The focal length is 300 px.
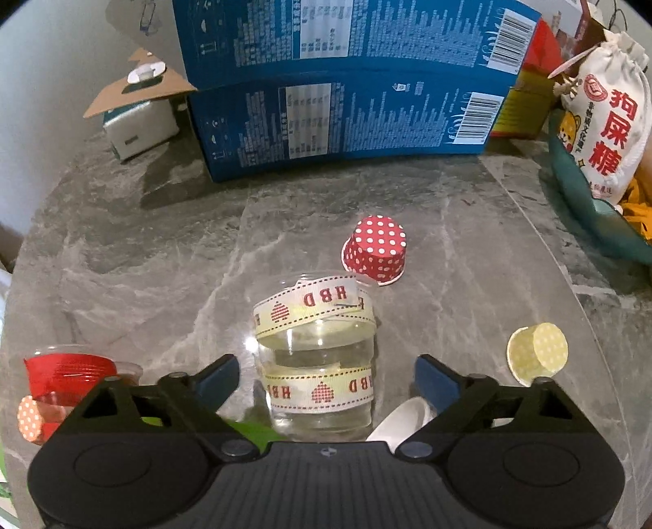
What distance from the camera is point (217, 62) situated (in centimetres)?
15.3

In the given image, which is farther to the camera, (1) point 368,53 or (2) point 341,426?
(1) point 368,53

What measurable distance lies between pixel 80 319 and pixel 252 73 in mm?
237

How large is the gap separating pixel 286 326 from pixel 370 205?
6.37 inches

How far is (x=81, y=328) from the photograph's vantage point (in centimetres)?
19.1

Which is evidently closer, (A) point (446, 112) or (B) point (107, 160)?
(A) point (446, 112)

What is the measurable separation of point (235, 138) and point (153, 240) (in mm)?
112

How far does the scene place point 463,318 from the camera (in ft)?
0.68

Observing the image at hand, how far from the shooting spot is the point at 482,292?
21.7 centimetres

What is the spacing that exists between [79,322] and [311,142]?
0.26 m

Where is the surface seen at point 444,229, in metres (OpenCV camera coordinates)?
(0.101, -0.051, 0.245)

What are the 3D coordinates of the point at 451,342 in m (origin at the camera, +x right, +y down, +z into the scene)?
(0.087, 0.037, 0.198)

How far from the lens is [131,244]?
230mm

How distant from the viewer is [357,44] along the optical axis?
16.8 cm

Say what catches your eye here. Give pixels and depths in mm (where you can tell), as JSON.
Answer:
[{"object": "clear plastic cup", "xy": [320, 358]}, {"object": "grey marble table", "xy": [143, 252], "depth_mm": 226}]

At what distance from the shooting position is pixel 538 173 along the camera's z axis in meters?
0.30

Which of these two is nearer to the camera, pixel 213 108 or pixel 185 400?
pixel 185 400

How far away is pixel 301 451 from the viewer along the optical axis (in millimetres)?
60
